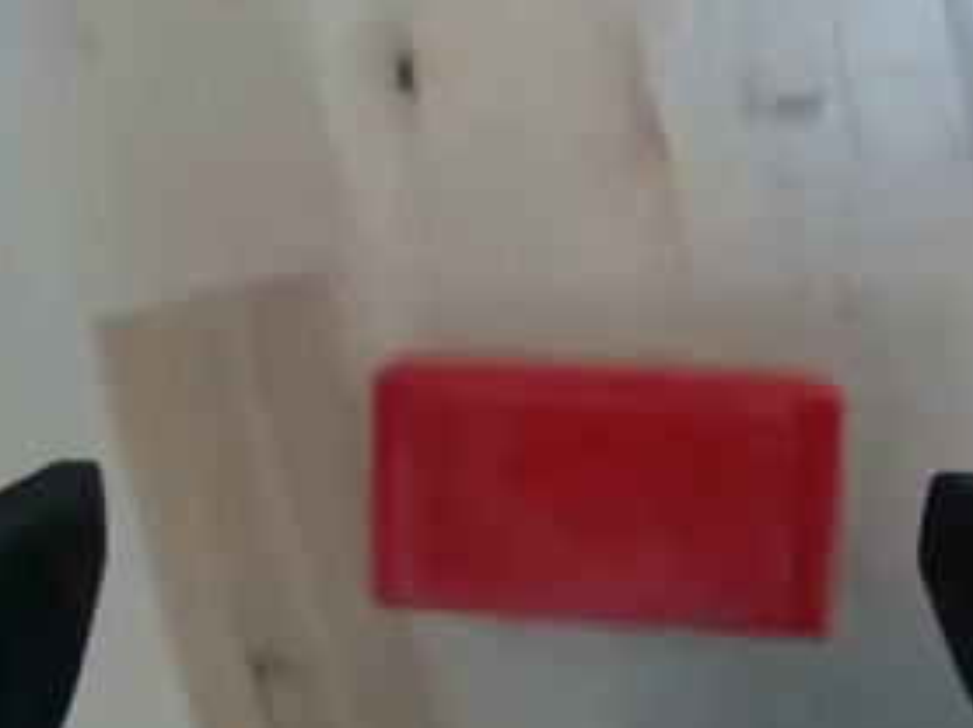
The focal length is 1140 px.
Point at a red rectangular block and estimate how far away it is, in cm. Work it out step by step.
Position in the image: (607, 491)
Endpoints: (371, 485), (840, 506)
Size in pixels = √((840 - 371)² + (506 - 485)²) = 469 px
True size ≈ 6.3 cm
Distance = focal length × true size / size in pixels = 1140 × 6.3 / 469 = 15.3 cm
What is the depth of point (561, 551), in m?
0.155
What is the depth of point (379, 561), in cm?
15.9
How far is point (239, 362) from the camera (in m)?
0.176
